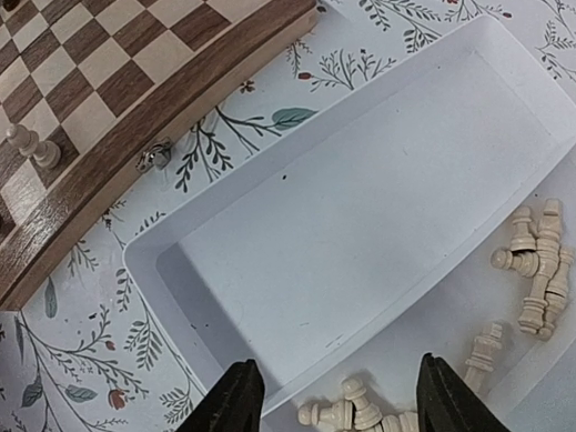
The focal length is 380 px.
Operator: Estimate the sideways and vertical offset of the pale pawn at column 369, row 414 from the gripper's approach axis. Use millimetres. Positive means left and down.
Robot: [-17, 88]
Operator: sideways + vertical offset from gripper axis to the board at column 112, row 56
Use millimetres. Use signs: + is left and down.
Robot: [142, -74]
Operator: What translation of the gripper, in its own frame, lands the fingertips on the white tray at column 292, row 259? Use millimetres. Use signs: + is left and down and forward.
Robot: [22, 35, 102]
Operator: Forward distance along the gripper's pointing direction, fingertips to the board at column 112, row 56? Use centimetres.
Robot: 16.0
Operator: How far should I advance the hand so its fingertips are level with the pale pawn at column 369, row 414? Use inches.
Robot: 1.5
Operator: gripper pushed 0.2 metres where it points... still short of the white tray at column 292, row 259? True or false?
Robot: false
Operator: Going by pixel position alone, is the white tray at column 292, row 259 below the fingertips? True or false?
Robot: false
